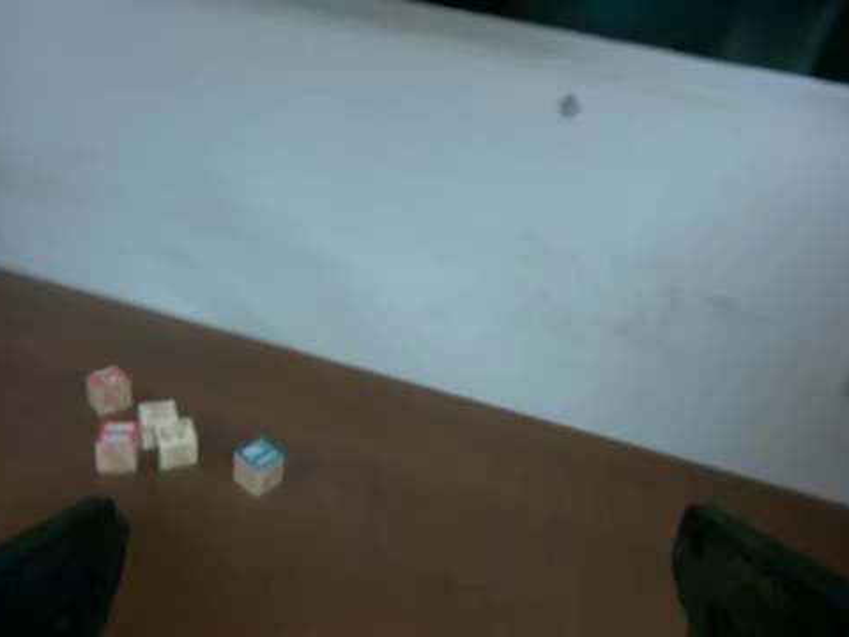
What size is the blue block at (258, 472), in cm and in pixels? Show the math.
True size ≈ 4.7 cm
Edges: (258, 439), (258, 496)
Apparent size = 496 - 439 = 57 px
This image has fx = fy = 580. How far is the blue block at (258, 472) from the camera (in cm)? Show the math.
Distance = focal length × true size / apparent size = 580 × 4.7 / 57 = 47.8 cm
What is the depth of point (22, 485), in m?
0.46
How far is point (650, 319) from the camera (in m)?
0.59
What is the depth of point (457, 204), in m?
0.59
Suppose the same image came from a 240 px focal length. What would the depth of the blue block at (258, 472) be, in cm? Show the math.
Distance = focal length × true size / apparent size = 240 × 4.7 / 57 = 19.8 cm
